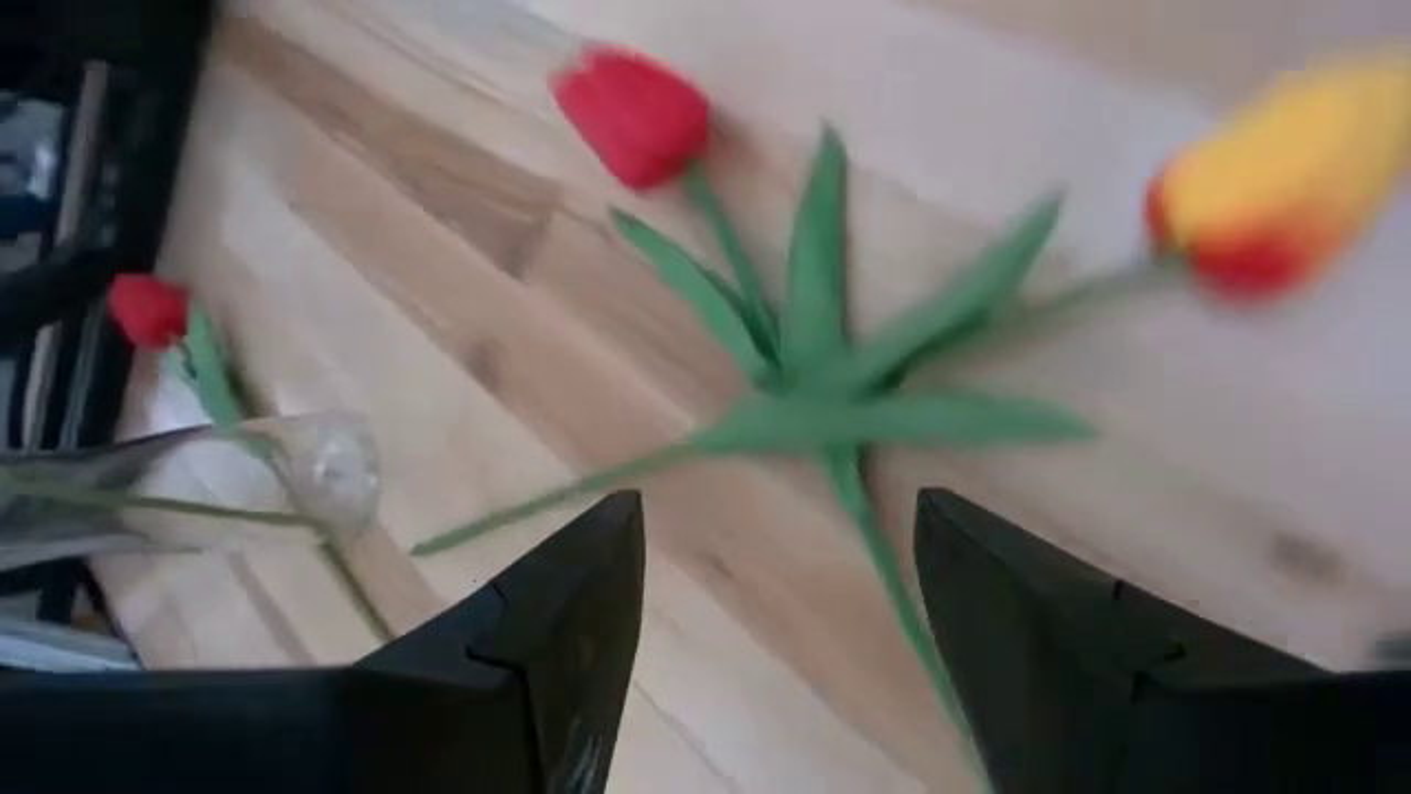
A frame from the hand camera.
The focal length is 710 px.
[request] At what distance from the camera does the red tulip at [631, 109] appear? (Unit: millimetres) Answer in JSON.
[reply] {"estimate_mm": 197}
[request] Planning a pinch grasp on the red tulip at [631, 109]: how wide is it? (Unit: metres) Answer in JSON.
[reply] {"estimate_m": 0.046}
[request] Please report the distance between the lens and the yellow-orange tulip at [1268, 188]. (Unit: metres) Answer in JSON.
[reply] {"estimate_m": 0.126}
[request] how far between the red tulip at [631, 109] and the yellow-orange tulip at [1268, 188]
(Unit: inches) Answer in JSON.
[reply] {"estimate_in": 5.9}
